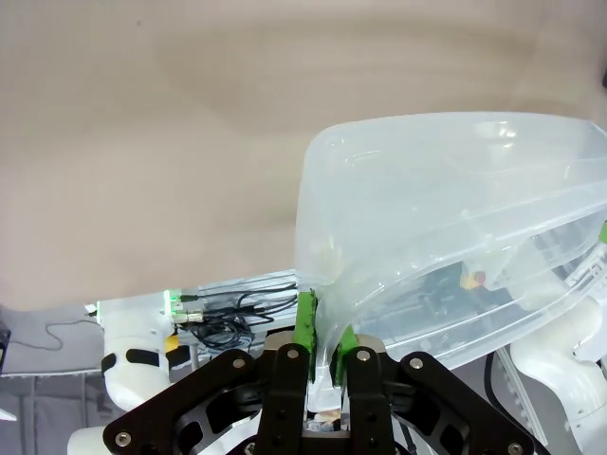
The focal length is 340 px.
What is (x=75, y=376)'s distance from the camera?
2.38 metres

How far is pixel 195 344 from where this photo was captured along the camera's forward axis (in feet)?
2.69

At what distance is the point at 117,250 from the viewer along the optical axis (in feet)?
1.16

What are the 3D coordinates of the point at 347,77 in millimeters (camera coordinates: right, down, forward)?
(38, -134, 274)

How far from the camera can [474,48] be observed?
0.27m

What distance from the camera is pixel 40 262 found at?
33.1 centimetres

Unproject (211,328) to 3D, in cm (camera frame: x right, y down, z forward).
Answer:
(-22.1, 22.9, 78.0)

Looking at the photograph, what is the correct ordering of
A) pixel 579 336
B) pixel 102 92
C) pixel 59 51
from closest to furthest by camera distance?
pixel 59 51, pixel 102 92, pixel 579 336

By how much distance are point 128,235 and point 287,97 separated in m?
0.23

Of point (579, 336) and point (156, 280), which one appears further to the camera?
point (579, 336)

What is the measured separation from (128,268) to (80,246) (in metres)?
0.07

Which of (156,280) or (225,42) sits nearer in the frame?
(225,42)

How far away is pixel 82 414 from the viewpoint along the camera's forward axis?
2183 millimetres

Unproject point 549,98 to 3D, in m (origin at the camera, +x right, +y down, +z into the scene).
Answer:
(0.318, -0.174, 0.339)

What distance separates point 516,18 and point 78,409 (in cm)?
337.1

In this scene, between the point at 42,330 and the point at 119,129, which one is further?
the point at 42,330

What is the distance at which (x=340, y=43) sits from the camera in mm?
248

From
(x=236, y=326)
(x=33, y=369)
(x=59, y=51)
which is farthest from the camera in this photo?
(x=33, y=369)

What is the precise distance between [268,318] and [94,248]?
0.57 m

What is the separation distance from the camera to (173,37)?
21.0cm

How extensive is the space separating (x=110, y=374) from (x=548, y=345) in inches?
31.59

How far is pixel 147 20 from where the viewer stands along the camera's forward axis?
0.637ft

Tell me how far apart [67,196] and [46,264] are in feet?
0.41
